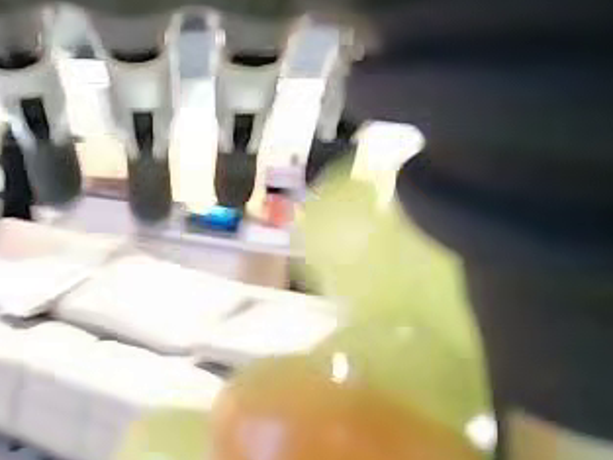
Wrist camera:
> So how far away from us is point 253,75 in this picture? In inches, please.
It's roughly 5.6 inches from the lens.
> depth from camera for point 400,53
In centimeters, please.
It's about 6.7 centimeters away.
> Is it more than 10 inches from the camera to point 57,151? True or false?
false
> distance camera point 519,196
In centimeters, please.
Estimated at 6.4 centimeters.
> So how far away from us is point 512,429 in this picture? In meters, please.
0.074 meters, roughly.
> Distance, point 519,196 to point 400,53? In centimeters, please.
About 1.8 centimeters.
